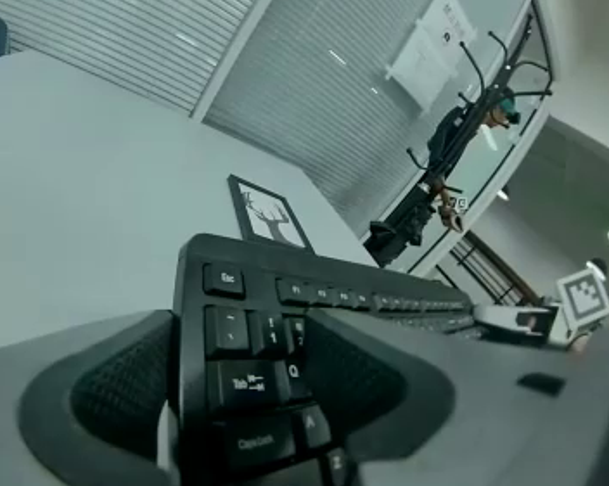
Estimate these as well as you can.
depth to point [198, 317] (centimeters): 10
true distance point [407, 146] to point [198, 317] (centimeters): 127
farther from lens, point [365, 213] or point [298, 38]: point [365, 213]
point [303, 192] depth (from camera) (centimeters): 77
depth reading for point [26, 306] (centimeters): 13
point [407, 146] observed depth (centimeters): 115
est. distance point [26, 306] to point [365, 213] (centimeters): 136
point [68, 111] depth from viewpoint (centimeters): 29
